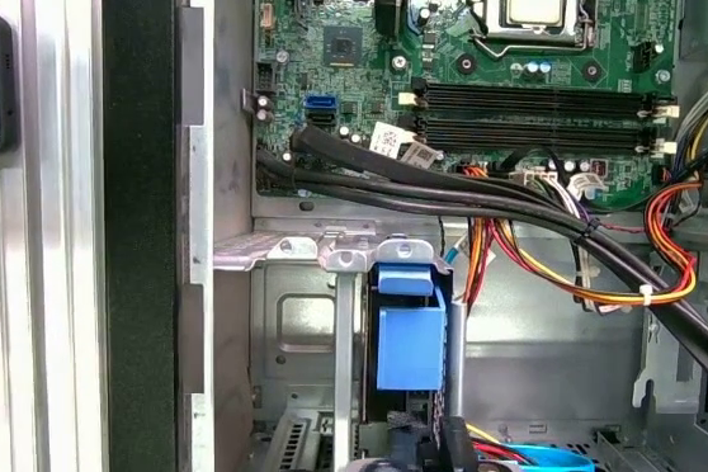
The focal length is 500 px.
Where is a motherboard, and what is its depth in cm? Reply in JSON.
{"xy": [491, 41], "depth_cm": 28.7}
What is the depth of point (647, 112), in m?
0.29
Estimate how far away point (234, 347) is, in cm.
26.5
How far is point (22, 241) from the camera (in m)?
0.30
